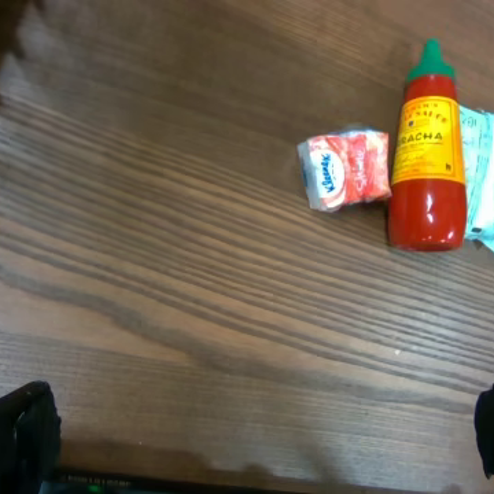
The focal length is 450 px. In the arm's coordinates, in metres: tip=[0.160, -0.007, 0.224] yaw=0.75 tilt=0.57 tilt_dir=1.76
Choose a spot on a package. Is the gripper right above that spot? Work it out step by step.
Package: pixel (345, 165)
Spot straight below the gripper: (165, 298)
Gap right in the image ≈ 0.129 m
Gap up in the image ≈ 0.101 m
Image right, in the arm's axes = (cos(yaw), sin(yaw)) = (cos(0.75), sin(0.75)) = (0.732, 0.682)
Image up, in the arm's axes = (-sin(yaw), cos(yaw)) = (-0.682, 0.732)
Move = gap right · image right + gap up · image up = 0.129 · (0.732, 0.682) + 0.101 · (-0.682, 0.732) = (0.026, 0.162) m
Goal = tip + move = (0.160, -0.007) + (0.026, 0.162) = (0.186, 0.155) m
Distance to move = √(0.026² + 0.162²) = 0.164 m
Lined up (within 0.02 m)? 0.164 ≥ 0.02, so no
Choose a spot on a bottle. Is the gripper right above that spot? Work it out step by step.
Bottle: pixel (427, 203)
Spot straight below the gripper: (165, 298)
Gap right in the image ≈ 0.187 m
Gap up in the image ≈ 0.072 m
Image right, in the arm's axes = (cos(yaw), sin(yaw)) = (cos(0.75), sin(0.75)) = (0.732, 0.682)
Image up, in the arm's axes = (-sin(yaw), cos(yaw)) = (-0.682, 0.732)
Move = gap right · image right + gap up · image up = 0.187 · (0.732, 0.682) + 0.072 · (-0.682, 0.732) = (0.088, 0.180) m
Goal = tip + move = (0.160, -0.007) + (0.088, 0.180) = (0.248, 0.173) m
Distance to move = √(0.088² + 0.180²) = 0.200 m
Lined up (within 0.02 m)? 0.200 ≥ 0.02, so no
